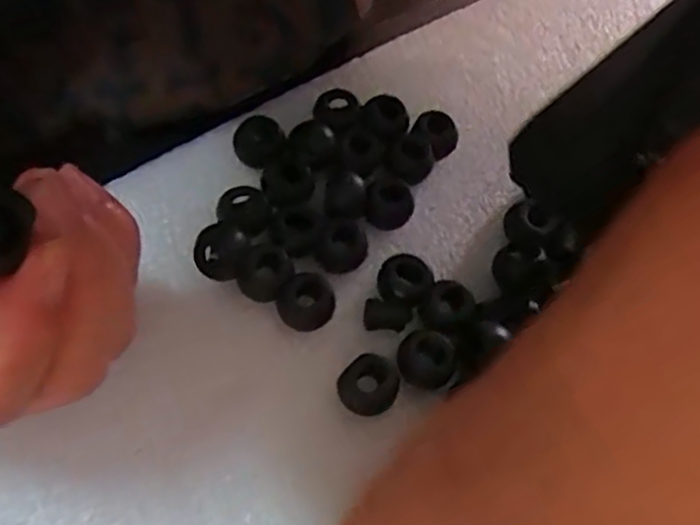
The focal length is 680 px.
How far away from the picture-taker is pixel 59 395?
151mm

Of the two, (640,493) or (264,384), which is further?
(264,384)

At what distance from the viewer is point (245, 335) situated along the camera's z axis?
0.211 m

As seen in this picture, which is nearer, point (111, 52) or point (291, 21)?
point (291, 21)

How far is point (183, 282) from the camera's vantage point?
8.39 inches

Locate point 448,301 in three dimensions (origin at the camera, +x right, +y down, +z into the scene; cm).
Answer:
(3.1, 1.2, 21.7)

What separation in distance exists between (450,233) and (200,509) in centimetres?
12.3

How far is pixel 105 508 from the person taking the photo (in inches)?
7.24

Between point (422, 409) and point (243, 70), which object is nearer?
point (422, 409)

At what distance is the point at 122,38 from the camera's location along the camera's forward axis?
0.245m

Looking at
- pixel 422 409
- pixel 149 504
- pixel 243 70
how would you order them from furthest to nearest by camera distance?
pixel 243 70
pixel 422 409
pixel 149 504

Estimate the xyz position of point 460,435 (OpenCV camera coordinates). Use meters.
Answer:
(0.024, 0.037, 0.147)

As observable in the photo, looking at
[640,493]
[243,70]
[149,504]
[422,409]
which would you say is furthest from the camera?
[243,70]

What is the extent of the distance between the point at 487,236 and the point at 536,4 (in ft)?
0.399

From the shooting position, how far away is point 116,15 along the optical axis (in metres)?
0.242

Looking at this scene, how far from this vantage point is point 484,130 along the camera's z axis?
26.5cm

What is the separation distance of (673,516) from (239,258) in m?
0.135

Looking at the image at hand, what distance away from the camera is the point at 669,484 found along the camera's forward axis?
13.0 cm

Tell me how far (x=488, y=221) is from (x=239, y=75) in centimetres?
10.2

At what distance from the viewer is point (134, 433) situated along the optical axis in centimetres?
19.3

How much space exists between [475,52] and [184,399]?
7.19 inches

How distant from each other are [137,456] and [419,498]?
0.288 ft

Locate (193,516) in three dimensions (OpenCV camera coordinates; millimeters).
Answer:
(-43, 70, 186)
